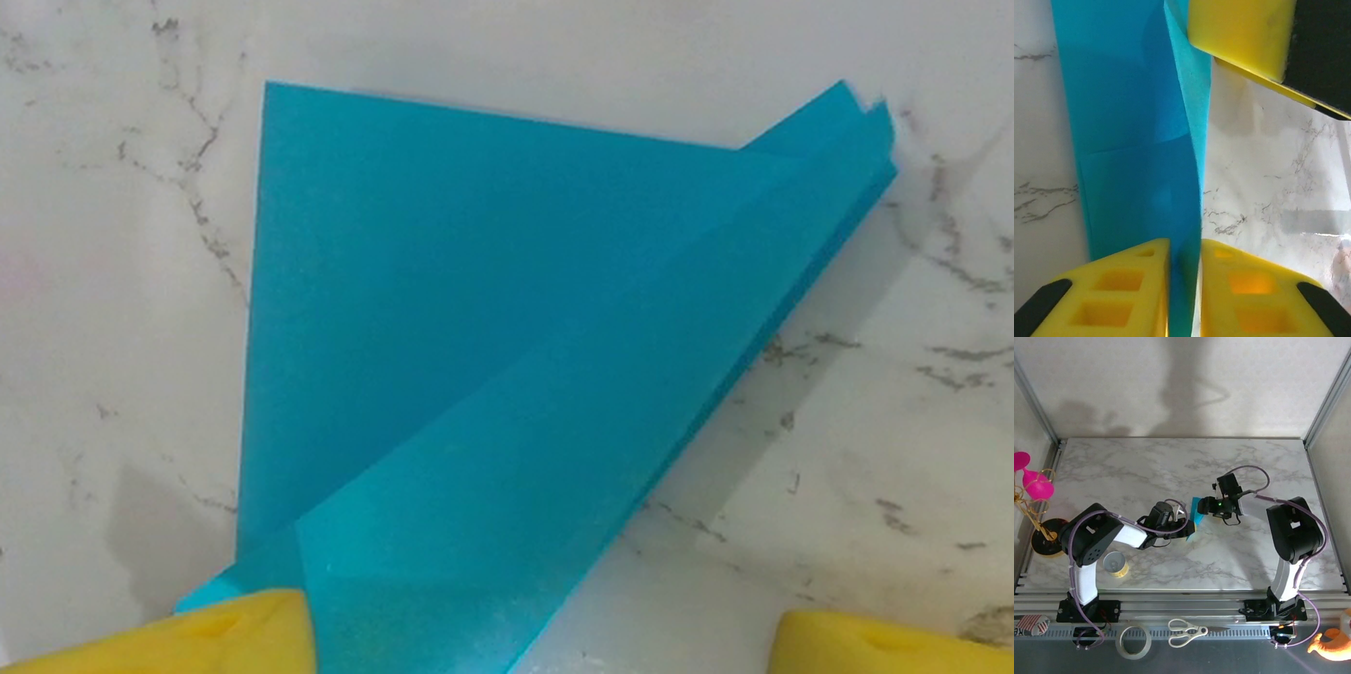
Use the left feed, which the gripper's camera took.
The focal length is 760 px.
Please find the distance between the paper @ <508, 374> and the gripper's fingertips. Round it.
3 centimetres
